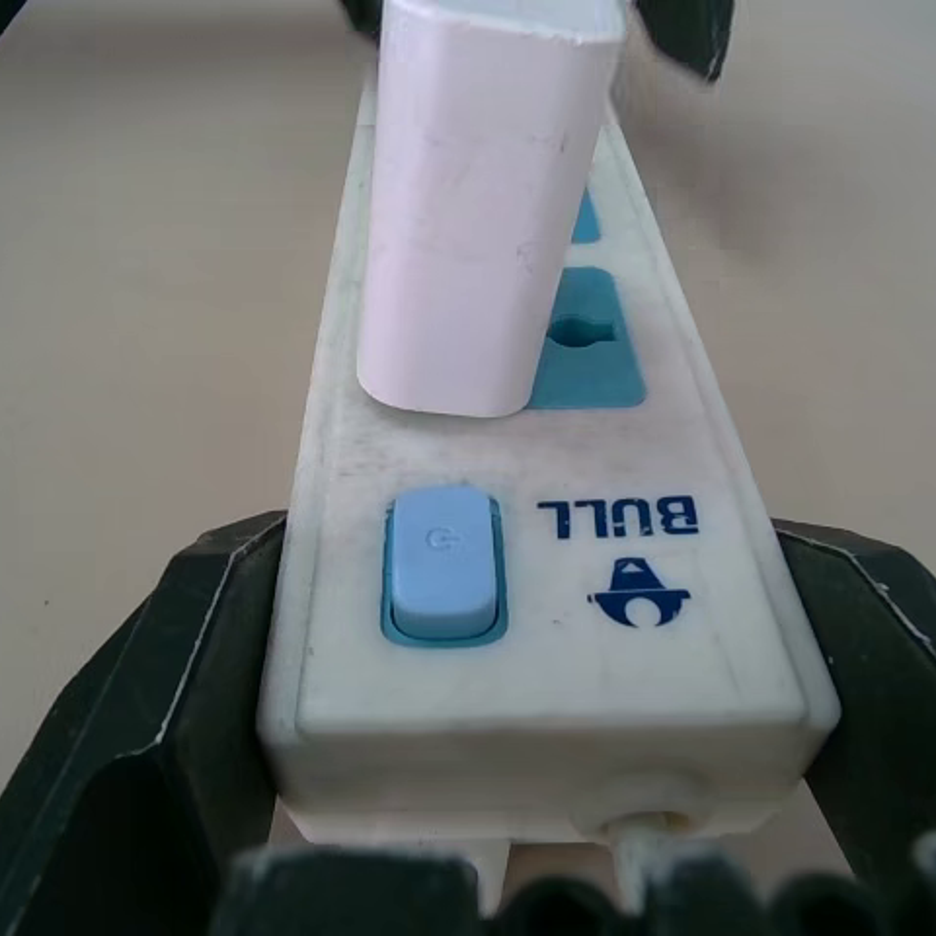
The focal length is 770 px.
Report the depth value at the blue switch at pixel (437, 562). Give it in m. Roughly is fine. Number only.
0.08
